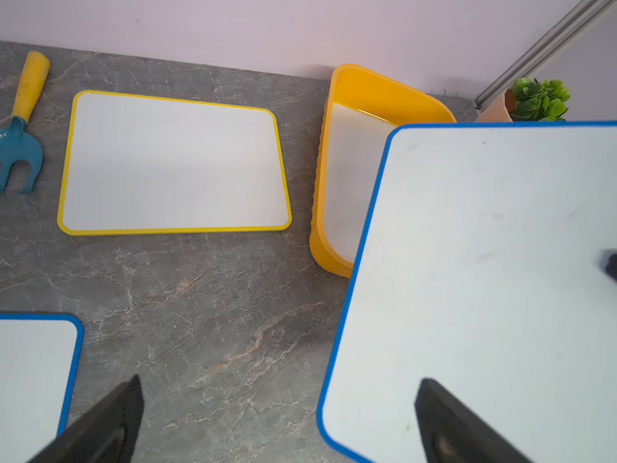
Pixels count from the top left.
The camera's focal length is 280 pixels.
> Measured only along the gripper's pointing direction, how far away from the fingertips is the yellow-rimmed whiteboard seen at column 174, row 166? Tell me briefly.
Roughly 34.1 cm.
> In which direction and by how much should the end effector translate sideways to align with the yellow-rimmed whiteboard seen at column 174, row 166? Tell me briefly.
Should be 13.8 cm to the left.
